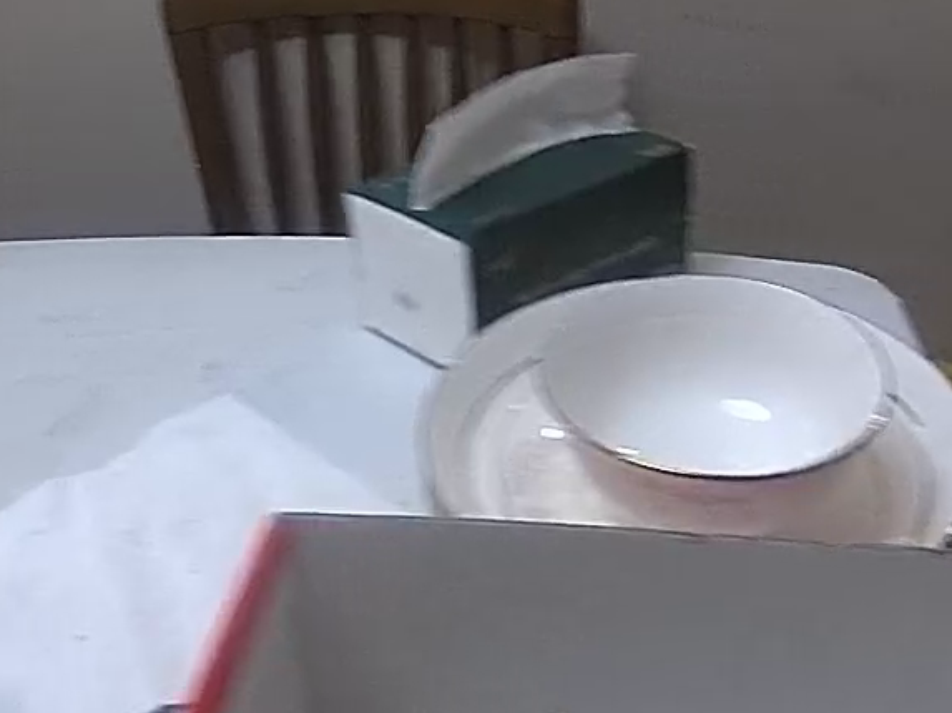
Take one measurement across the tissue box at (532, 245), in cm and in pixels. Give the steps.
True span ≈ 16.6 cm
Endpoints: (357, 281), (689, 214)
Span in pixels = √((689 - 357)² + (281 - 214)²) = 339 px
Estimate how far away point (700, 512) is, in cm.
36.4
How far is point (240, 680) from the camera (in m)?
0.293
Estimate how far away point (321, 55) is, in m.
1.268
